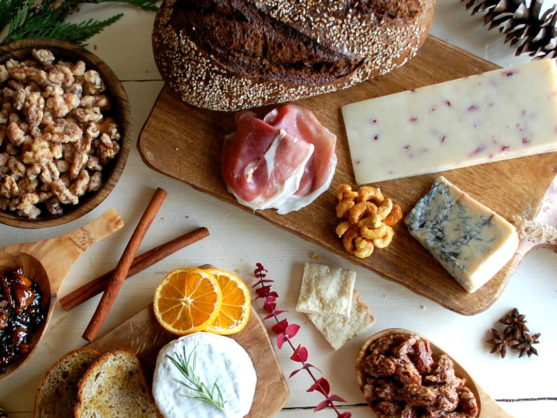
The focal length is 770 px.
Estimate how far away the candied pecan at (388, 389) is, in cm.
75.8
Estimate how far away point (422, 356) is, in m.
0.76
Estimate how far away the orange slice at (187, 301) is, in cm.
74.5
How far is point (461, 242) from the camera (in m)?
0.74
